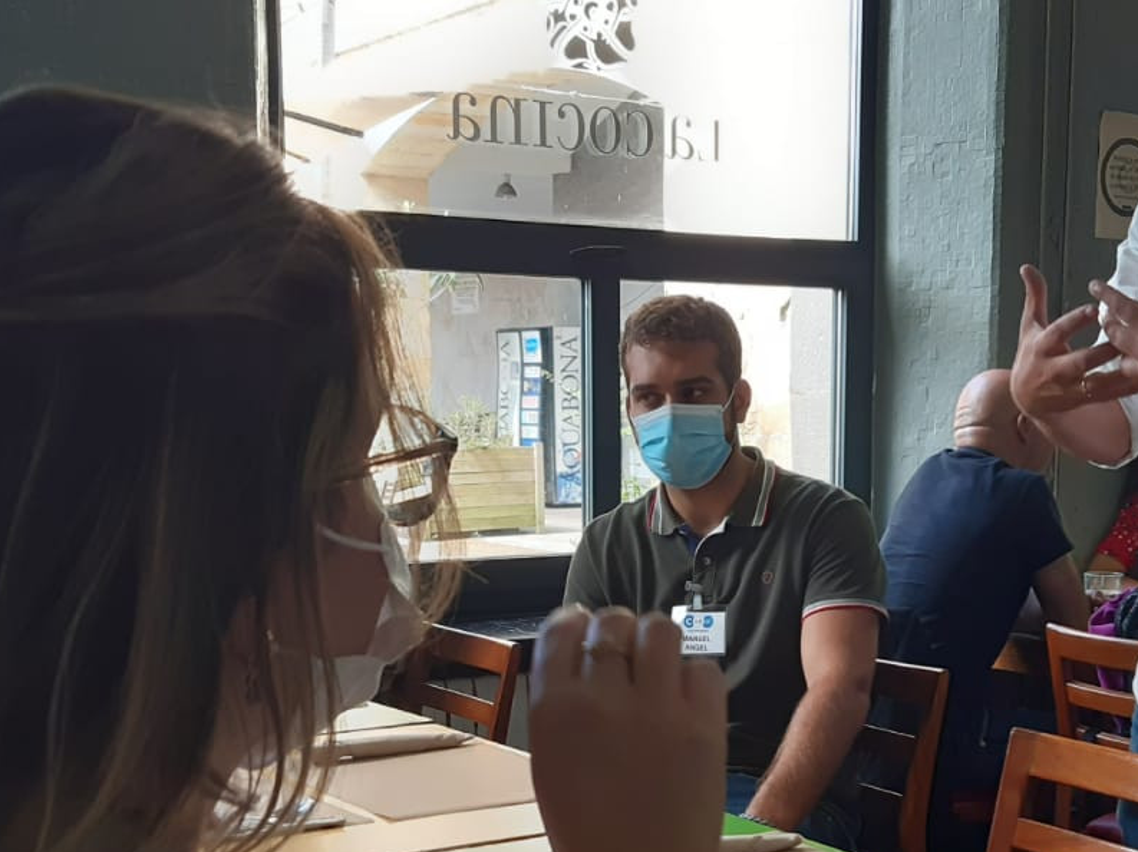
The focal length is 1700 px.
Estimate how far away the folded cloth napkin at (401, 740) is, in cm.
251.2
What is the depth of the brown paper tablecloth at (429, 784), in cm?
227.6
